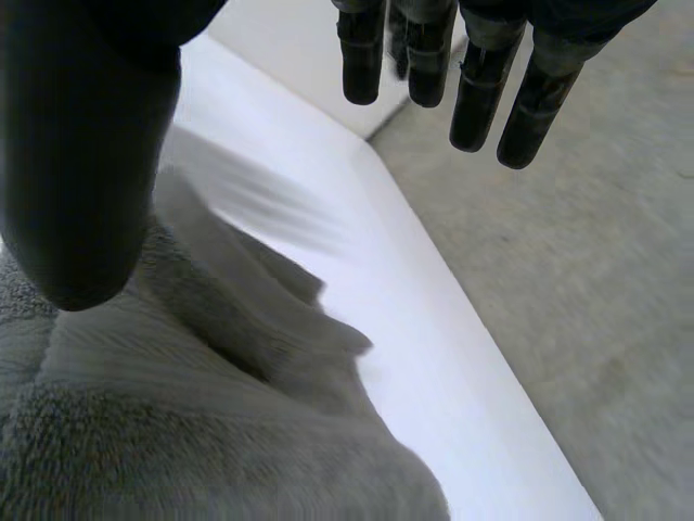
Answer this for the image: the spot at pixel column 253, row 150 closer to the camera than the spot at pixel column 652, row 63? Return a boolean. Answer: True
Answer this for the image: the spot at pixel column 686, row 150 closer to the camera than the spot at pixel column 509, row 446? Return a boolean. Answer: False
Answer this for the image: the spot at pixel column 458, row 350 closer to the camera than the spot at pixel column 624, row 59? Return a boolean. Answer: True
what is distance of the spot at pixel column 383, row 180 to the camera Answer: About 762 mm.
